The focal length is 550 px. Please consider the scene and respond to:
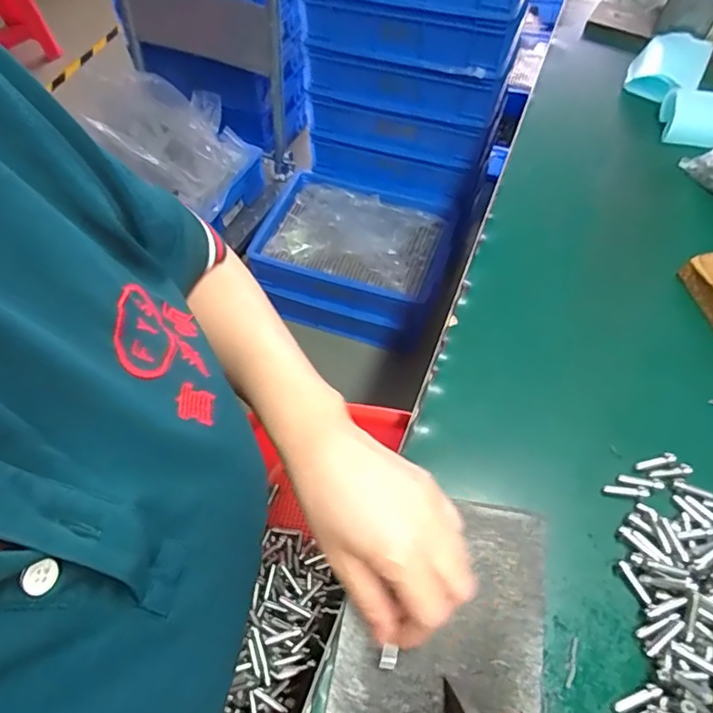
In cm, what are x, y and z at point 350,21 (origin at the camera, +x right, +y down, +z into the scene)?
(-1.3, -62.6, 102.0)

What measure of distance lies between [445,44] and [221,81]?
2.146 ft

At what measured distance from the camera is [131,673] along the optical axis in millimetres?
190

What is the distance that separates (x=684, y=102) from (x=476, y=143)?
61.7 centimetres

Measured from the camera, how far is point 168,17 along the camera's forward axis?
1.223m

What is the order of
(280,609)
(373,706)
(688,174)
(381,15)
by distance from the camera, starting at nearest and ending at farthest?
1. (373,706)
2. (280,609)
3. (688,174)
4. (381,15)

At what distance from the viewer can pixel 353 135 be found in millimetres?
1216

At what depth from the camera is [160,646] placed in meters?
0.202

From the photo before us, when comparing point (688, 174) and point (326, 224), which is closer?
point (688, 174)

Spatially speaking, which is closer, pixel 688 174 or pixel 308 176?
pixel 688 174

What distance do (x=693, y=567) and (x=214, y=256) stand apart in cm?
34.9

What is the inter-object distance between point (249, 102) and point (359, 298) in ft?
2.128

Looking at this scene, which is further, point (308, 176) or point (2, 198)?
point (308, 176)

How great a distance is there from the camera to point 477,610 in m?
0.325

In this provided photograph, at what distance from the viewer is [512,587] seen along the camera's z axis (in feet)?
1.091

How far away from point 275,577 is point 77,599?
273 mm

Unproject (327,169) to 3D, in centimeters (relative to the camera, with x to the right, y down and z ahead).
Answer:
(-7.0, -44.6, 130.8)

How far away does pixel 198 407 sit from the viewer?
9.39 inches

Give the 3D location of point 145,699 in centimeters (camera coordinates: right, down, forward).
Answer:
(-7.4, 11.9, 19.2)

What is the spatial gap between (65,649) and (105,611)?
17mm

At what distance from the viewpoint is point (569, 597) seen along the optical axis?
1.097 feet

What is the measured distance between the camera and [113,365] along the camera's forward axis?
0.698 ft

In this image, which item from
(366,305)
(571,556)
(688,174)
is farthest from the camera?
(366,305)
